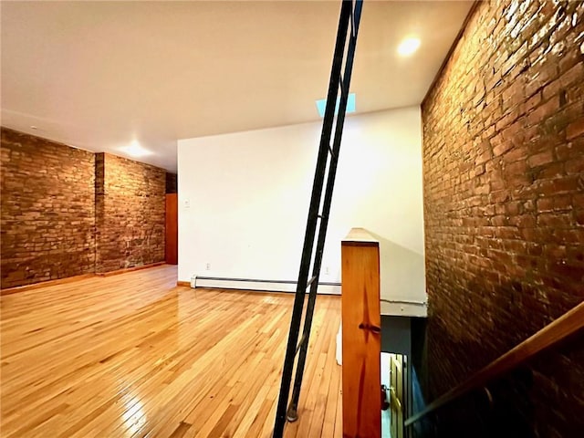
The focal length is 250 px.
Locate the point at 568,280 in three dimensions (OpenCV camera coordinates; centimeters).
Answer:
(116, 26, 104)

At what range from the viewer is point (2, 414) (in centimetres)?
138

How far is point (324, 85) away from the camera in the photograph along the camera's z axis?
8.77 ft

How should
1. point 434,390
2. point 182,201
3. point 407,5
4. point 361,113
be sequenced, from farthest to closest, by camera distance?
point 182,201
point 361,113
point 434,390
point 407,5

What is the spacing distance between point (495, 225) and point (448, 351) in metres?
1.41

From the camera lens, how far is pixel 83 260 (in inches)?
196

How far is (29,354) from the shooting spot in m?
2.02

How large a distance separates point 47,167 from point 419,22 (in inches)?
233

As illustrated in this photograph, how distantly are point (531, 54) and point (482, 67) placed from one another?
529mm

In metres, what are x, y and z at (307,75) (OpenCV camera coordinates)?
(0.15, -1.45, 2.50)

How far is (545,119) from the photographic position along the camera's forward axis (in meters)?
1.15

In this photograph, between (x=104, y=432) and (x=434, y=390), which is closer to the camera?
(x=104, y=432)

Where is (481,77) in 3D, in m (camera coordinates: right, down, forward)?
(1.30, -0.98, 1.71)

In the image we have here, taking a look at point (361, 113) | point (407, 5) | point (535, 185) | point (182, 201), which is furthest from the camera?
point (182, 201)

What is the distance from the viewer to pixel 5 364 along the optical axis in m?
1.88

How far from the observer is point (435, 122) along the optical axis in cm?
276

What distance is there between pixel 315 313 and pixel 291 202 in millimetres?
1659

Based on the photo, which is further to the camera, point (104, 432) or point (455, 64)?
point (455, 64)

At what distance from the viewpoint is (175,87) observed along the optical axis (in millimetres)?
2699

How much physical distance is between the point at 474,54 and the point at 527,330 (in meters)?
1.84

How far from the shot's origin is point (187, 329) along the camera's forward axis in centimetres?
248

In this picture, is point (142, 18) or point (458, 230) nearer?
point (142, 18)

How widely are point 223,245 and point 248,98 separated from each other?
2.33 meters
